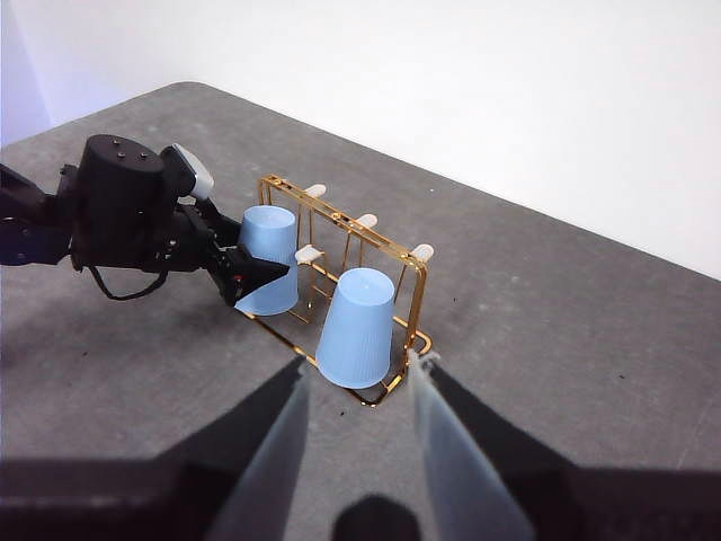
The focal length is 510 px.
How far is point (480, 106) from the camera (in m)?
0.823
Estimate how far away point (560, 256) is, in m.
0.781
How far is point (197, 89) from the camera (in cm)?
107.1
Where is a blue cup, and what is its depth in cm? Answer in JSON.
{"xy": [354, 346], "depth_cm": 49.0}
